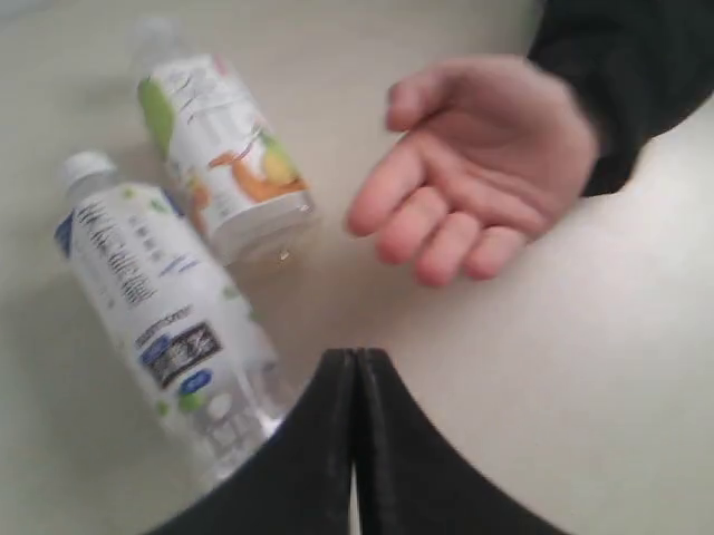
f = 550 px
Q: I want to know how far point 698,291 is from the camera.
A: 0.391 m
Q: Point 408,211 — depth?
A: 0.239 m
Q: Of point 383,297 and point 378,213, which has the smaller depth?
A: point 378,213
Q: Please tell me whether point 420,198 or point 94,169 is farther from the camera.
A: point 94,169
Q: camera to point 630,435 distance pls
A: 0.327 m
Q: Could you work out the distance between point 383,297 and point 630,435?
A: 0.166 m
